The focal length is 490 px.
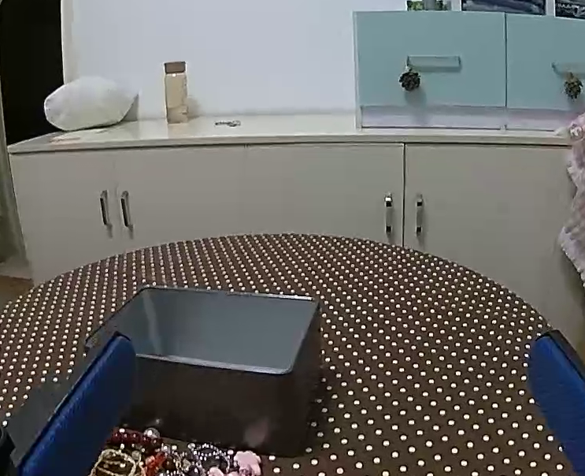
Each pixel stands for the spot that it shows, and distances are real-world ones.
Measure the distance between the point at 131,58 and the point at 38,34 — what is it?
0.96 m

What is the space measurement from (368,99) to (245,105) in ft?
1.85

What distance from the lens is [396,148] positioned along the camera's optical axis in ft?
3.49

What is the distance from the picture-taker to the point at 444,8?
3.543ft

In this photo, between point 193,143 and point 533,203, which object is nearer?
point 533,203

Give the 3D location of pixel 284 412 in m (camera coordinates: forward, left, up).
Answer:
(0.274, 0.006, -0.103)

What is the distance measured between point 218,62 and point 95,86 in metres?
0.43

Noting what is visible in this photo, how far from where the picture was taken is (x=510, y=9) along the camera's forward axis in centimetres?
100.1

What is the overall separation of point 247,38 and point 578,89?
1.02 meters

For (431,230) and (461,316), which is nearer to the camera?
(461,316)

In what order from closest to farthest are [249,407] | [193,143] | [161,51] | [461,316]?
1. [249,407]
2. [461,316]
3. [193,143]
4. [161,51]

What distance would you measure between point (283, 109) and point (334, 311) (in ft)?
3.92

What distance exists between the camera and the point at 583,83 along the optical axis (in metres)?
0.99

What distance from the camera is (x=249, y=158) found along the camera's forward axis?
1.14 metres

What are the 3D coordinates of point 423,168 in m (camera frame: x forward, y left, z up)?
(1.067, -0.297, 0.156)

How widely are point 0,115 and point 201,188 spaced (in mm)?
1901

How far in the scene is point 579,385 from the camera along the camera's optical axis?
8.2 cm

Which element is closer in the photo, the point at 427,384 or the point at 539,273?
the point at 427,384

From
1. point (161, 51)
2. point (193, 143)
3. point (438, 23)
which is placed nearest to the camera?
point (438, 23)

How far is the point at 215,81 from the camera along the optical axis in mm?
1560

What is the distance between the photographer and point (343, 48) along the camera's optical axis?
4.714 ft

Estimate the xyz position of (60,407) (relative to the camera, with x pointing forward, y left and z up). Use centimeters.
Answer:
(8.1, 4.4, -3.3)

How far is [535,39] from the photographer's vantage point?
39.15 inches
